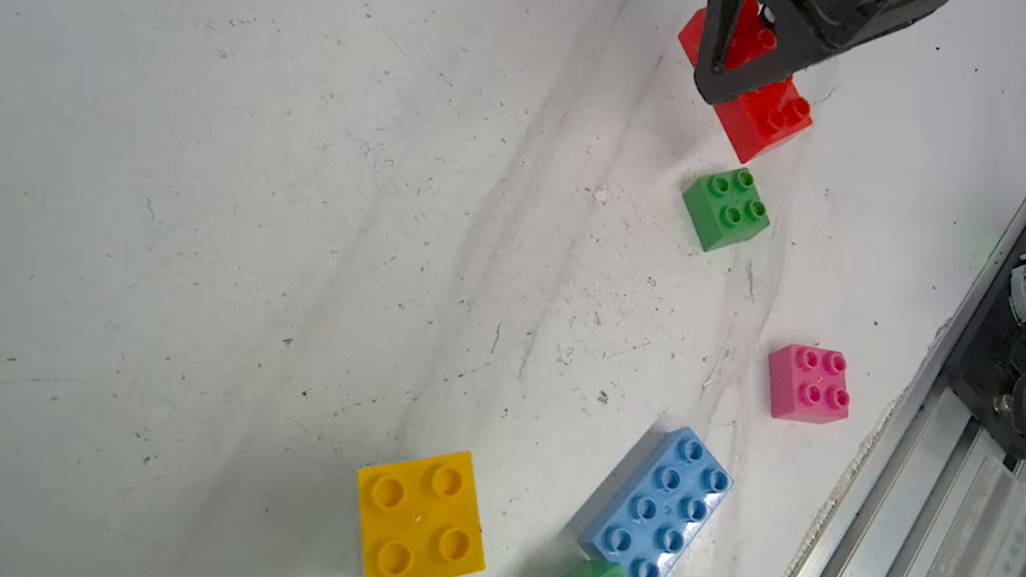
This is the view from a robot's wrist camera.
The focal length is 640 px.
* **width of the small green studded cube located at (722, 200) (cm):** 4
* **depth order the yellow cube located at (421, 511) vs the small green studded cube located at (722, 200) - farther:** small green studded cube
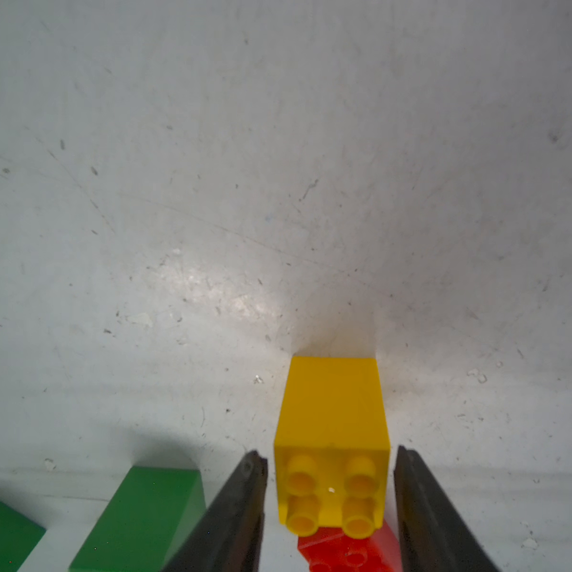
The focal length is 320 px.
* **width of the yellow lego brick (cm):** 3
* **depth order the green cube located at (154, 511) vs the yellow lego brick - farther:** green cube
